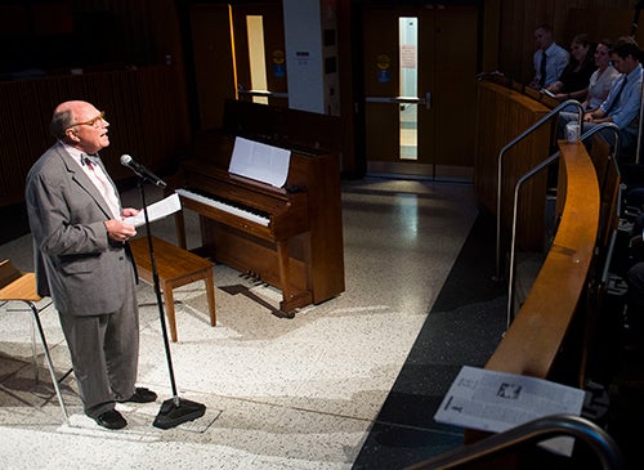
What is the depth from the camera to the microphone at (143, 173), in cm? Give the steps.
Edge pixels: (121, 155), (165, 187)
Physical span across the view: about 26.8 cm
Span in the image = sqrt((165 - 121)^2 + (187 - 155)^2) = 54 px
Focal length: about 750 px
Distance from the camera = focal length * physical span / span in the image = 750 * 26.8 / 54 = 372.2 cm
